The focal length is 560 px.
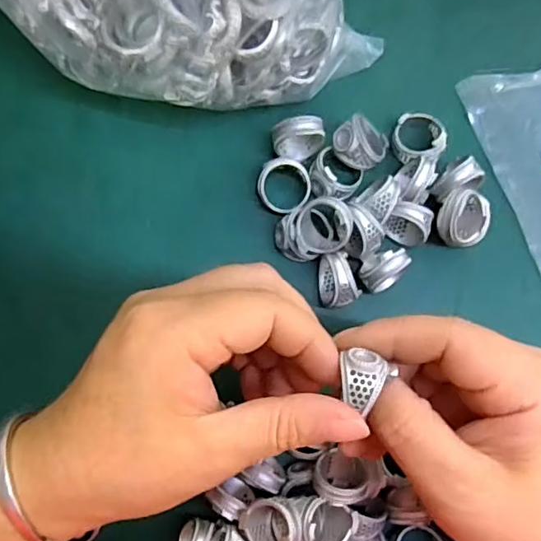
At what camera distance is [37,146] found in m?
0.27

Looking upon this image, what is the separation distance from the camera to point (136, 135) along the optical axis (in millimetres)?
277

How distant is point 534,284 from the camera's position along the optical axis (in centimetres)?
29.0

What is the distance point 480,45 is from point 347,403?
8.43 inches

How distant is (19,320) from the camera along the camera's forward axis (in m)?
0.25

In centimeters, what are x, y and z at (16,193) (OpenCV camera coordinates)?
(-11.6, -3.3, 26.4)

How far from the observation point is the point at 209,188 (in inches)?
10.79

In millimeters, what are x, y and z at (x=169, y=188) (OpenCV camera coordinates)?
(-48, -36, 273)

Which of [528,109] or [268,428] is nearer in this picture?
[268,428]

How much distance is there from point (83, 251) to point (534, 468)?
20.7 cm

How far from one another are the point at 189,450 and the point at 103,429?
1.09 inches

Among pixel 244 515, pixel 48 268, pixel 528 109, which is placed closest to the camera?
pixel 244 515

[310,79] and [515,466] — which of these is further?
[310,79]

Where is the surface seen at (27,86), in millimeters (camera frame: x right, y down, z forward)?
(-112, -82, 275)

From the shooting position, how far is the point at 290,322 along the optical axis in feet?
0.61

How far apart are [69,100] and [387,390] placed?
0.20 metres

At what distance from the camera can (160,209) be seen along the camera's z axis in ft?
0.89

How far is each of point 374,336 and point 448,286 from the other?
10.4 cm

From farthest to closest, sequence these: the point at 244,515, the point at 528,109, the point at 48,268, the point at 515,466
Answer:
the point at 528,109 → the point at 48,268 → the point at 244,515 → the point at 515,466

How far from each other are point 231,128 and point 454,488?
18.9cm

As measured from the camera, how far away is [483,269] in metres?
0.29

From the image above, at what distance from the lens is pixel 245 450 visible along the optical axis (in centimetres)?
17.8
